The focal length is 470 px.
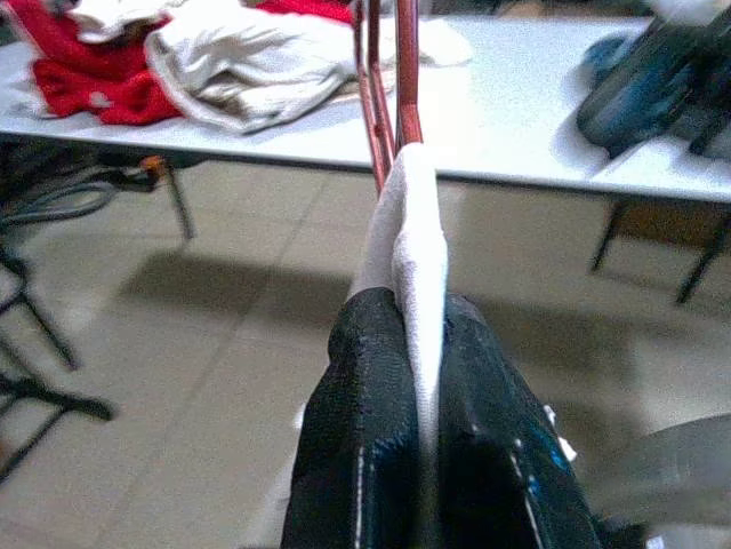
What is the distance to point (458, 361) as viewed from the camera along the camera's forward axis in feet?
0.215

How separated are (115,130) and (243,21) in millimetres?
235

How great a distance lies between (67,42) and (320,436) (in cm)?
78.4

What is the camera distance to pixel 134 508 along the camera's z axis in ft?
3.072

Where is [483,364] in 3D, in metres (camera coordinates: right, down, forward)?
(0.016, 0.013, 0.065)

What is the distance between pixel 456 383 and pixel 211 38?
2.212ft

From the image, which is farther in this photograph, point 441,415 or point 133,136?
point 133,136

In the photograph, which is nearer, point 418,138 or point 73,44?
point 418,138

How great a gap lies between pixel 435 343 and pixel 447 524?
24 mm

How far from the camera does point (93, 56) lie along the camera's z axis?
2.132 feet

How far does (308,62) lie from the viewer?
631 mm

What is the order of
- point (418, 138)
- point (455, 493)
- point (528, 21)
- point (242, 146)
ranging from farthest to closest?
point (528, 21) > point (242, 146) > point (418, 138) > point (455, 493)

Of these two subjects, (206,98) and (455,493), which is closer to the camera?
(455,493)

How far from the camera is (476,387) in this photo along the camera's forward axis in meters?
0.061

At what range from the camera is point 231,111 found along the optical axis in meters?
0.637

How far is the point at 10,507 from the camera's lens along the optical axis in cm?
94.7

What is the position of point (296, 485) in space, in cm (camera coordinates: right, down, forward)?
(-1.0, 2.8, 6.1)

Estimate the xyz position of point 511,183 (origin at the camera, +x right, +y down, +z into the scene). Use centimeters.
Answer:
(16.1, -10.4, 52.3)

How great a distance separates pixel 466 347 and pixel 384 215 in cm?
4.2

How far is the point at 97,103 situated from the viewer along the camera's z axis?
2.150 ft

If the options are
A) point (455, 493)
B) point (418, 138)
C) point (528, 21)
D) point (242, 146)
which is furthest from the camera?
point (528, 21)

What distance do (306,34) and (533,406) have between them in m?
0.665

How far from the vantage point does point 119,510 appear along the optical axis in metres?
0.934
